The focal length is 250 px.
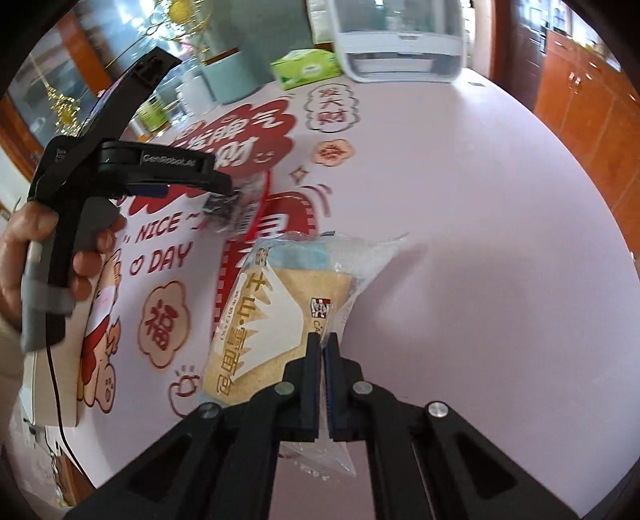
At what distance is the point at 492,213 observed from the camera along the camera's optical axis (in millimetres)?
184

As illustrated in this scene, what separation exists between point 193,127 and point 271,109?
0.217m

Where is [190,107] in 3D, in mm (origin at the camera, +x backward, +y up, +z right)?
(-454, 434, -338)

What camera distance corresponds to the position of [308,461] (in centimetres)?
12.3

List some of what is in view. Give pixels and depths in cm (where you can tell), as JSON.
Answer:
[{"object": "pale blue canister", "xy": [232, 76], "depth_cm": 38.4}, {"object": "green tissue pack", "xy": [308, 66], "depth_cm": 36.4}, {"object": "table", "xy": [460, 200], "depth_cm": 19.7}, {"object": "white appliance", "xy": [400, 40]}, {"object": "cream box", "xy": [67, 365]}]

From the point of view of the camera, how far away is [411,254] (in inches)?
7.23

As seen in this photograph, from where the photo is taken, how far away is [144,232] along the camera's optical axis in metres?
0.279

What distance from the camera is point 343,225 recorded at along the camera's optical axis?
0.684 feet

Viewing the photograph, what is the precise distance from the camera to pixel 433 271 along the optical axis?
173mm

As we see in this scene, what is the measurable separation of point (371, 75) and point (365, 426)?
51.5 cm

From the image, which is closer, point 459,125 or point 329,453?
point 329,453

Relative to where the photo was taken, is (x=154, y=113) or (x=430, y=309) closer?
(x=430, y=309)

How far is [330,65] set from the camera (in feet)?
1.210

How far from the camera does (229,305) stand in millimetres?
156

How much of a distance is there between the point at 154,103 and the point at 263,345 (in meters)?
0.701

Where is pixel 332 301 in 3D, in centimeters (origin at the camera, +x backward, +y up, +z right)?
(-14.1, -1.5, 0.6)

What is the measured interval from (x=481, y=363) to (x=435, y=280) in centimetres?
7.1

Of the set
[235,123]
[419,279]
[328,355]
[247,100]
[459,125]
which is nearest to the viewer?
[328,355]
